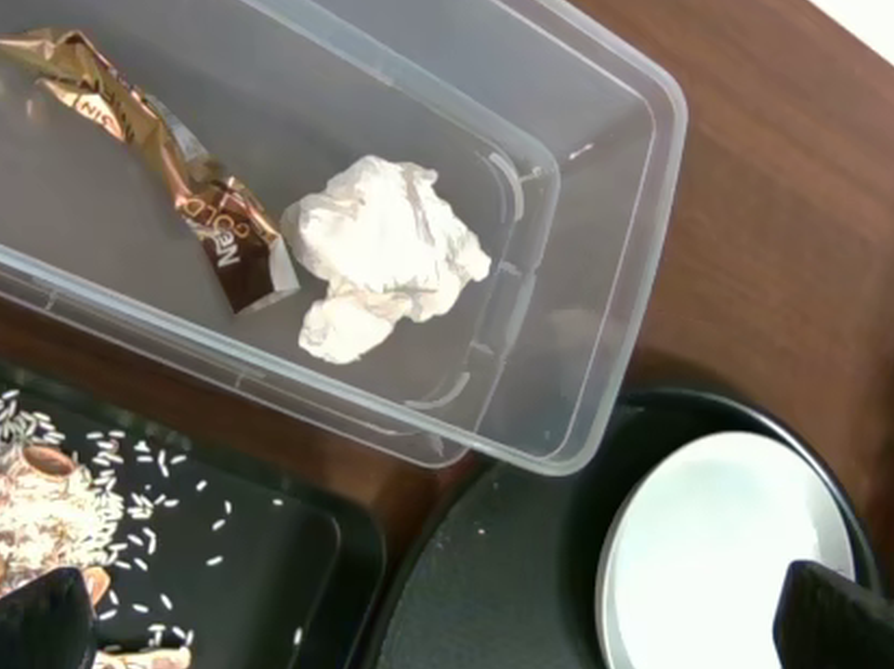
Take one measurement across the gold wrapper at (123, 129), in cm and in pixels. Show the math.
True size ≈ 14.0 cm
Edge pixels: (28, 33), (286, 295)
Apparent size = √((286 − 28)² + (295 − 33)²) = 368 px
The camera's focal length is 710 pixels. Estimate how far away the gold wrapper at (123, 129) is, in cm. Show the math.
Distance from the camera = focal length × true size / apparent size = 710 × 14.0 / 368 = 27.0 cm
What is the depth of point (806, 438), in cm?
46.6
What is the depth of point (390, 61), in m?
0.367
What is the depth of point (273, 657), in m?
0.323
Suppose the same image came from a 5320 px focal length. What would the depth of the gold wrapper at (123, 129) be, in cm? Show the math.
Distance from the camera = focal length × true size / apparent size = 5320 × 14.0 / 368 = 202.4 cm
